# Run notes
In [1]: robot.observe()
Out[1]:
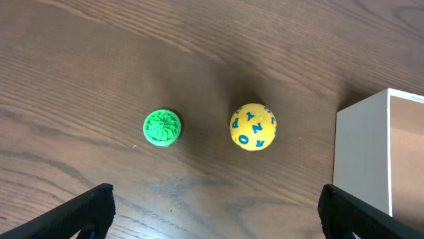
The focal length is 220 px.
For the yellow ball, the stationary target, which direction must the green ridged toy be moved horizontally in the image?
right

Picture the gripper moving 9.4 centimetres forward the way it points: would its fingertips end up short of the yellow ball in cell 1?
yes

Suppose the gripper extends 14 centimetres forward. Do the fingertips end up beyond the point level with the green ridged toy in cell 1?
no

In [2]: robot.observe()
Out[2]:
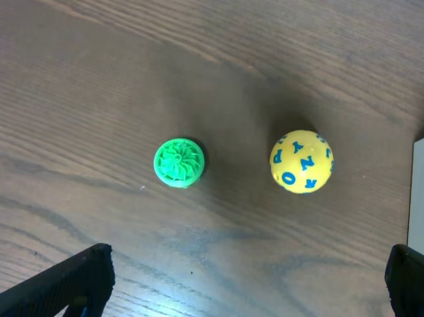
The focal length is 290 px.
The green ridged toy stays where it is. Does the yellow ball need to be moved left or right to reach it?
left

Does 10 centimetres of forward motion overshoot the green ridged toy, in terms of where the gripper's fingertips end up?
no

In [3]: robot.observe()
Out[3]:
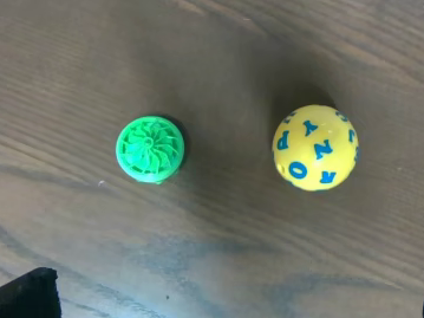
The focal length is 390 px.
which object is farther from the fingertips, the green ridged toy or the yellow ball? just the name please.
the green ridged toy

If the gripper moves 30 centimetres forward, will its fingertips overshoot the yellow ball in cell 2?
yes

